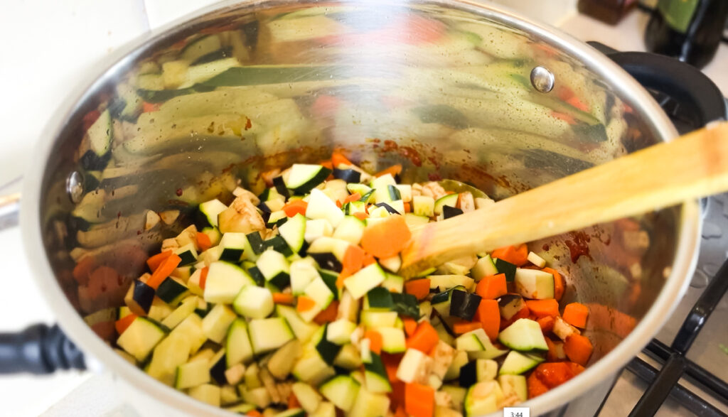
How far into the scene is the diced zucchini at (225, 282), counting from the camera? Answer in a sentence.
From the lens, the diced zucchini at (225, 282) is about 13.8 inches away.
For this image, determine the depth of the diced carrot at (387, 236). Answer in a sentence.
From the viewpoint of this photo, the diced carrot at (387, 236) is 13.8 inches away.
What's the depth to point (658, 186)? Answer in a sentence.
The camera sees point (658, 186) at a depth of 11.5 inches.
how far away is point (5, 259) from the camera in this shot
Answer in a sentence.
In camera coordinates, point (5, 259) has a depth of 14.0 inches.
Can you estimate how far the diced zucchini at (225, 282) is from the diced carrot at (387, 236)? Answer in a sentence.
The actual distance between the diced carrot at (387, 236) and the diced zucchini at (225, 282) is close to 2.8 inches.
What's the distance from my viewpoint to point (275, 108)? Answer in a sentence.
The scene depth at point (275, 108) is 16.0 inches.
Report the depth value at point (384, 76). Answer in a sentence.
The scene depth at point (384, 76) is 15.9 inches.
